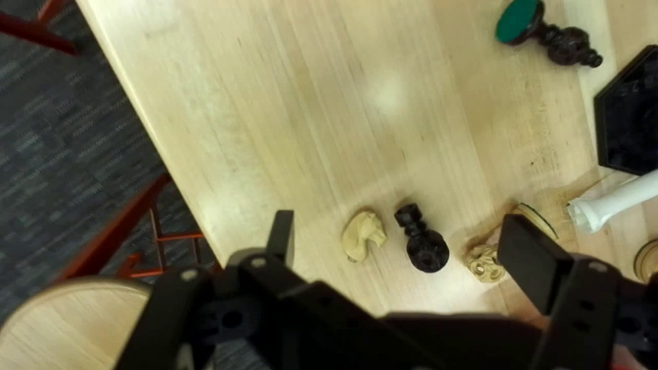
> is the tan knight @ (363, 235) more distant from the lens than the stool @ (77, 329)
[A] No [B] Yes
A
